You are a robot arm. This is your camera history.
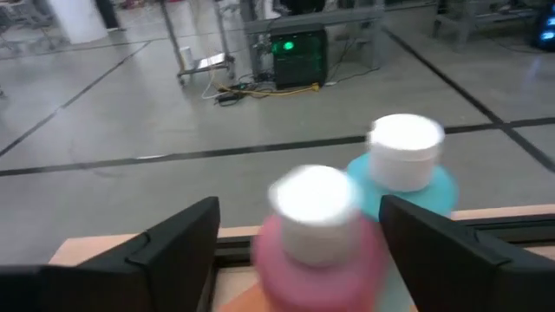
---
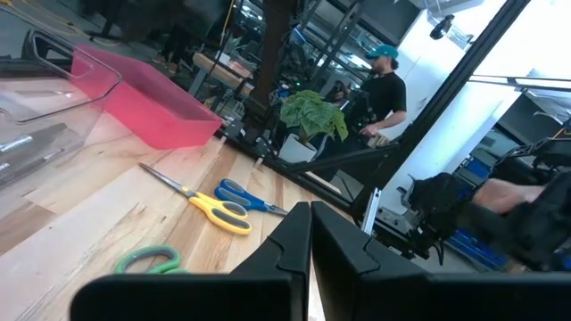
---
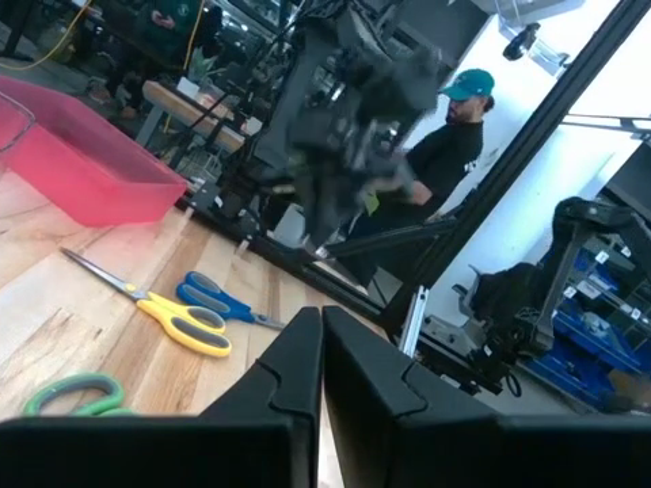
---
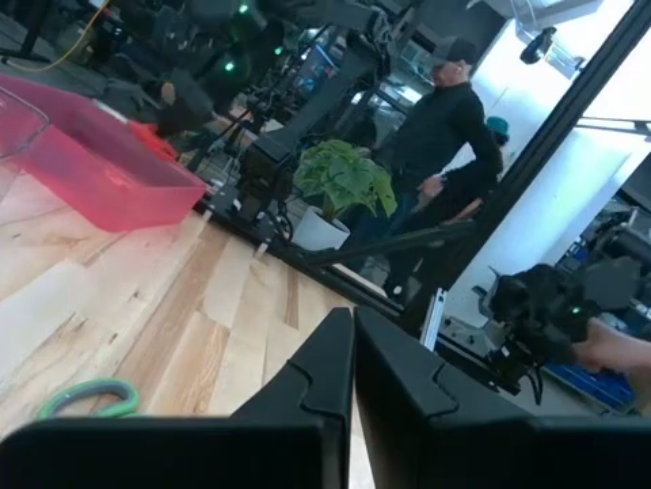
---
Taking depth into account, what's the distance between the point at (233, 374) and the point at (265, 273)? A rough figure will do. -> 0.3 metres
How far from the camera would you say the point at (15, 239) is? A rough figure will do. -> 0.4 metres
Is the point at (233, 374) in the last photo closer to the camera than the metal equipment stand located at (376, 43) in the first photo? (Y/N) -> Y
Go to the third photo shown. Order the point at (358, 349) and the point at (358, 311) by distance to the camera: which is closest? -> the point at (358, 349)
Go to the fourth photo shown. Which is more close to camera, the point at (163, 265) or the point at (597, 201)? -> the point at (163, 265)
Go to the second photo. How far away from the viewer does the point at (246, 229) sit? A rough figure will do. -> 0.4 metres
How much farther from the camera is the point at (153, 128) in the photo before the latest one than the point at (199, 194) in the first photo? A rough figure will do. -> 0.3 metres
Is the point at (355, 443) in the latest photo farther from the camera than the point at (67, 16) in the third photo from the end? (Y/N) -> N
